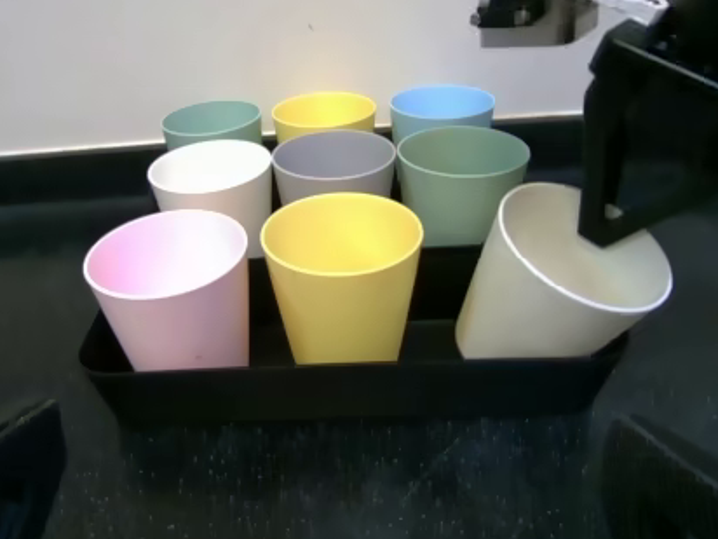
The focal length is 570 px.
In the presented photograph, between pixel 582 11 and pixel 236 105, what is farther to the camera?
pixel 236 105

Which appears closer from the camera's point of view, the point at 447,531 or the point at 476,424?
the point at 447,531

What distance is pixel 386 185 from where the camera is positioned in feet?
1.09

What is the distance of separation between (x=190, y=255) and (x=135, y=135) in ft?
0.80

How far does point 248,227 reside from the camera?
13.25 inches

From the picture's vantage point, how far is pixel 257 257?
1.152 feet

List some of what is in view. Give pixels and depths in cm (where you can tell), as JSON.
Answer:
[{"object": "pink cup", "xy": [166, 292]}, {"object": "black tray", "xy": [349, 386], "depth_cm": 26.3}, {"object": "yellow cup", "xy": [340, 274]}]

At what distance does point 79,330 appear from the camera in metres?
0.34

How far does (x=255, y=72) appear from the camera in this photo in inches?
17.62

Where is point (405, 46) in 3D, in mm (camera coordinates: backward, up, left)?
(-446, 174, -35)

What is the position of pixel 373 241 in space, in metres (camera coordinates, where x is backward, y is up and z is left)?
(-0.293, 0.014, -0.007)

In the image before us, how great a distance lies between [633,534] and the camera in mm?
93

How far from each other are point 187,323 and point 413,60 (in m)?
0.31

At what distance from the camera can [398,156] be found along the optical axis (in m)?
0.33

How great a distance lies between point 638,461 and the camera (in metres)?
0.09

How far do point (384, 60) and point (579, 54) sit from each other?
153mm

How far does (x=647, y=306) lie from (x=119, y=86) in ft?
1.34
